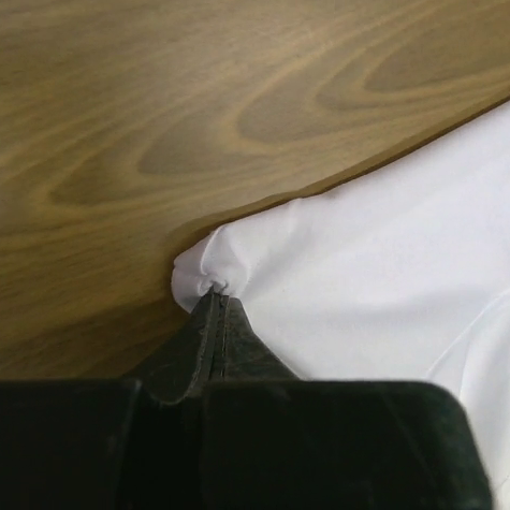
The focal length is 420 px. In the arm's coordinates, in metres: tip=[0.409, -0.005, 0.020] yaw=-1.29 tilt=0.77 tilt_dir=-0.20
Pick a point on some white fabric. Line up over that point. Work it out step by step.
White fabric: pixel (432, 268)
Spot straight below the gripper: (217, 300)
Offset right in the picture ≈ 0.109 m
Offset up in the picture ≈ -0.001 m
Picture right, in the arm's axes = (cos(yaw), sin(yaw)) = (cos(-1.29), sin(-1.29)) = (0.277, -0.961)
Picture up, in the arm's axes = (-sin(yaw), cos(yaw)) = (0.961, 0.277)
Move = offset right × picture right + offset up × picture up = 0.109 × (0.277, -0.961) + (-0.001) × (0.961, 0.277) = (0.029, -0.105) m
Target = tip + move = (0.409, -0.005) + (0.029, -0.105) = (0.438, -0.110) m
Length of the move = √(0.029² + (-0.105)²) = 0.109 m
Lined up already (within 0.02 m)? 0.109 ≥ 0.02, so no
